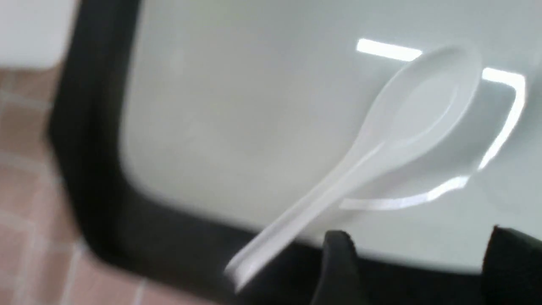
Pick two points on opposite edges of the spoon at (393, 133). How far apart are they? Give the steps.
Real size: about 15.7 cm
Edge pixels: (283, 249), (474, 49)
Size in pixels = sqrt((474 - 283)^2 + (249 - 49)^2) = 277 px
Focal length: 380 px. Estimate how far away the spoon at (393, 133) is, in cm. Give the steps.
Distance = focal length * real size / size in pixels = 380 * 15.7 / 277 = 21.5 cm
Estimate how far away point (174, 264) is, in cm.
24.7
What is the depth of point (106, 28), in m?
0.221
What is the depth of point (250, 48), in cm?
23.5
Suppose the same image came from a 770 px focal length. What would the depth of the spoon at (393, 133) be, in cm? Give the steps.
Distance = focal length * real size / size in pixels = 770 * 15.7 / 277 = 43.6 cm
